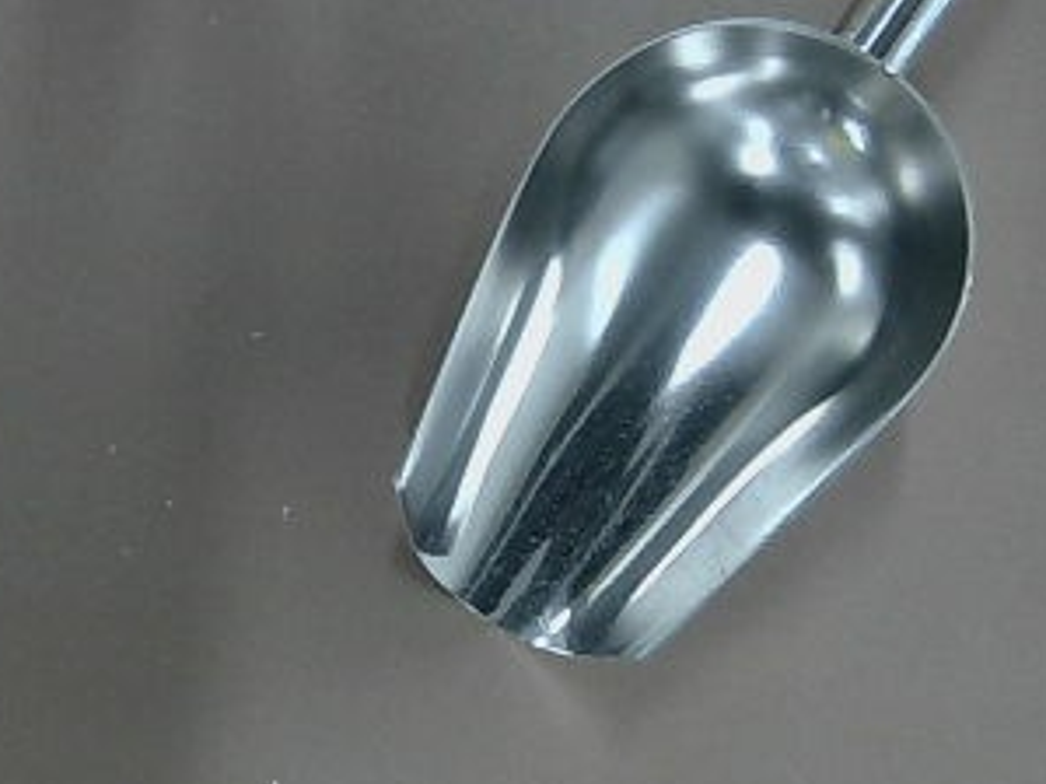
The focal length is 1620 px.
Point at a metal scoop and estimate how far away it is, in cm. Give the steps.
Location: (694, 393)
Endpoints: (676, 33), (956, 312)
Span in pixels = √((956 − 676)² + (312 − 33)²) = 395 px
Real span ≈ 8.4 cm
Distance from the camera = focal length × real span / span in pixels = 1620 × 8.4 / 395 = 34.5 cm
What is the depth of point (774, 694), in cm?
37.6
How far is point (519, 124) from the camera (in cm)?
39.0
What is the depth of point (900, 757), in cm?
37.5
